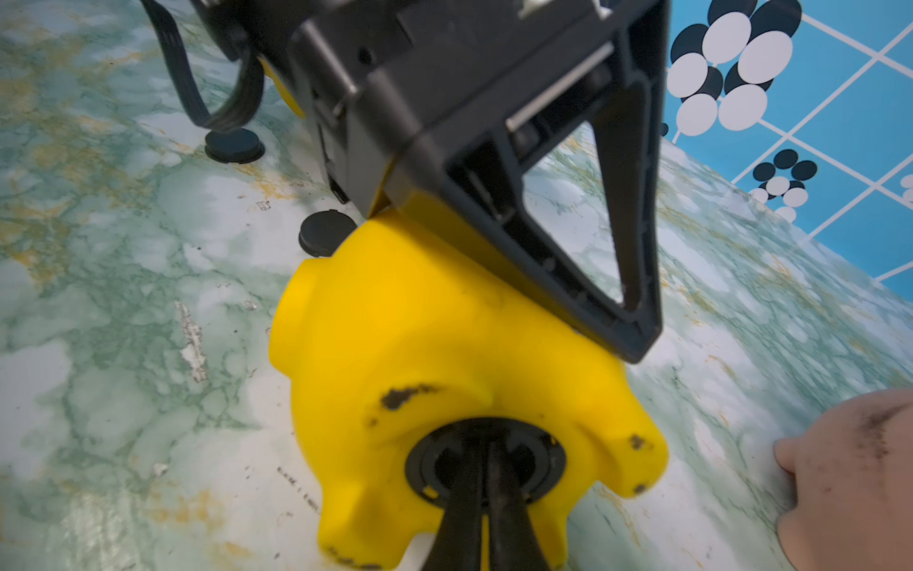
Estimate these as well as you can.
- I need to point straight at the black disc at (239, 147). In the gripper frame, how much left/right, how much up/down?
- left 6.8 inches, up 2.5 inches
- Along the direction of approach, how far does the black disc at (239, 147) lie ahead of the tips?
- 7.1 inches
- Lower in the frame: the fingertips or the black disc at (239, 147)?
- the fingertips
